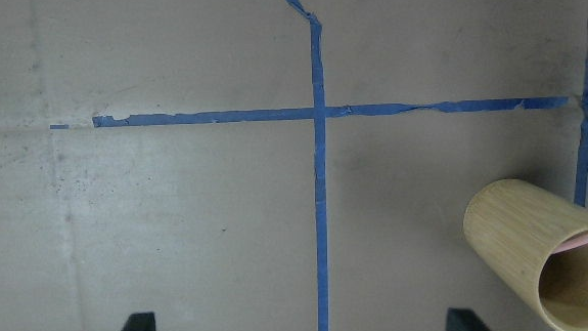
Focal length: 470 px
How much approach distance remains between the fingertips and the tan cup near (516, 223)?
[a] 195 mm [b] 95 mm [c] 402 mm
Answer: [a] 195 mm
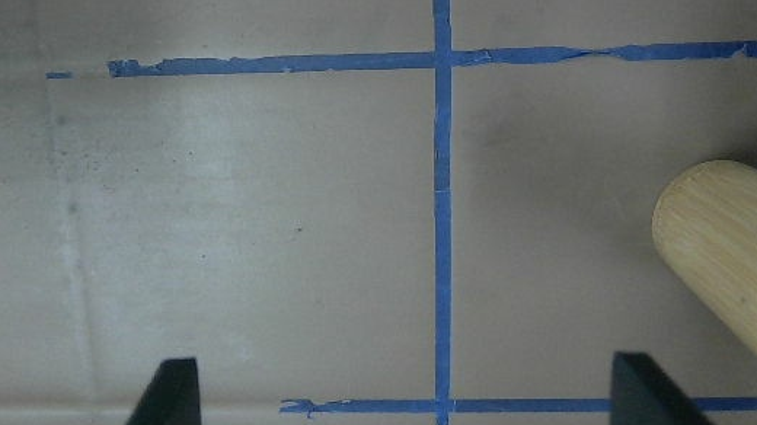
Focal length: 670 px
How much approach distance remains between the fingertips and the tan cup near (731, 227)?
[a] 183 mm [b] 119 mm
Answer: [a] 183 mm
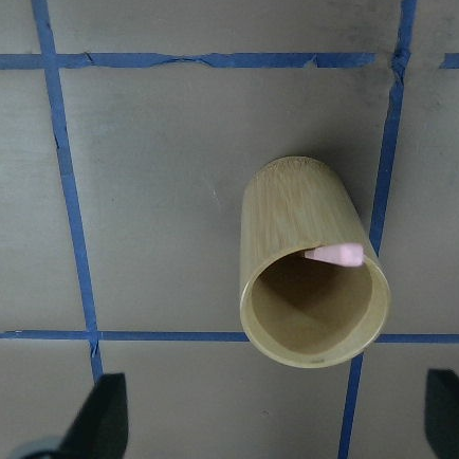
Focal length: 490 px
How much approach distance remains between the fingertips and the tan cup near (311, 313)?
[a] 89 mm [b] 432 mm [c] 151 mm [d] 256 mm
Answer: [c] 151 mm
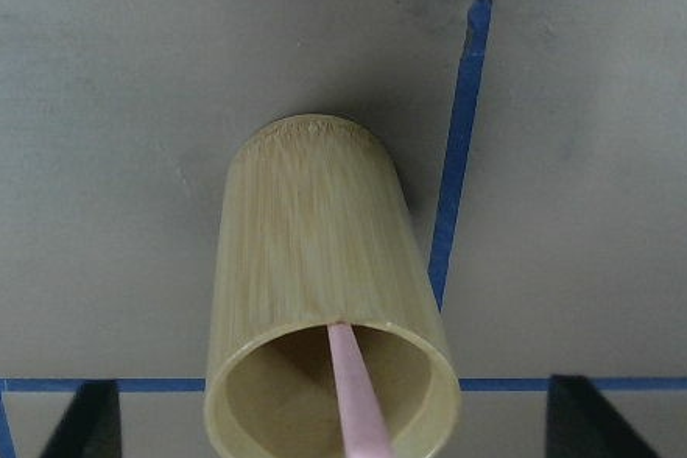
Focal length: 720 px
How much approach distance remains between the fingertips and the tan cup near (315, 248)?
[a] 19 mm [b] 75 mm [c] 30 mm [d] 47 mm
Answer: [b] 75 mm
